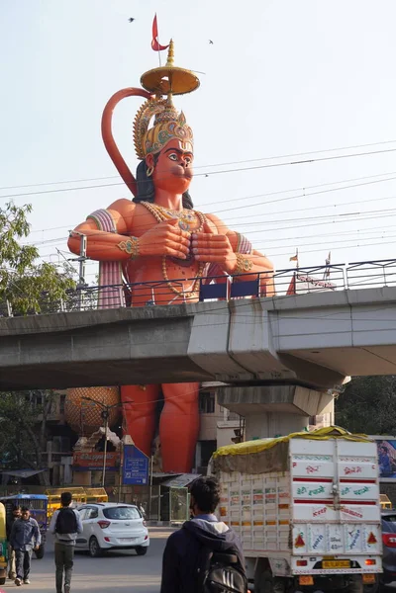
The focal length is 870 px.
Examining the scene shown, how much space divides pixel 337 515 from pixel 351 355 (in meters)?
14.5

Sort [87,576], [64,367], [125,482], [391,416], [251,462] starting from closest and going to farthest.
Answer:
1. [251,462]
2. [87,576]
3. [64,367]
4. [125,482]
5. [391,416]

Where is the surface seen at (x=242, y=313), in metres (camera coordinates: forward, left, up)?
(26.00, -1.31, -0.52)

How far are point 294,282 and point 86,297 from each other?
31.9ft

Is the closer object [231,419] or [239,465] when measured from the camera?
[239,465]

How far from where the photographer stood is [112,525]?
21391 mm

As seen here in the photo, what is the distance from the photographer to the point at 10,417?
180 feet

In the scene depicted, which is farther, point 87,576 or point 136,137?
point 136,137

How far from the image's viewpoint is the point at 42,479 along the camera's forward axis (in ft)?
181

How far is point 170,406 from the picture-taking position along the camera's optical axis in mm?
45938

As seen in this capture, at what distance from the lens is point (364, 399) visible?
173ft

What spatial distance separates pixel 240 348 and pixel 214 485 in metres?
20.1

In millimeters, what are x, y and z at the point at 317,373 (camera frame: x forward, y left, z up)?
(29156, -3987, -2564)

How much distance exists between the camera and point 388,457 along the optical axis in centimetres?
4522

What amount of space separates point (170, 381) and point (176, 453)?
37.5 feet

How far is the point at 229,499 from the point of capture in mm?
14430

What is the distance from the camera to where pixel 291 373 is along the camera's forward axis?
27.2 m

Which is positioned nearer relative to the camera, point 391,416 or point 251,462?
point 251,462

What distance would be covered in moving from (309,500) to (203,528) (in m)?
7.24

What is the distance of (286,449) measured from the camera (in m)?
12.4

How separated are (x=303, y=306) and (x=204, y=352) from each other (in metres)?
3.32

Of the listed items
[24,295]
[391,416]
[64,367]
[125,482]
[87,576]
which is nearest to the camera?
[87,576]

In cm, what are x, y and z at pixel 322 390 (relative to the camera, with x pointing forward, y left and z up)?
(3030, -431, -328)
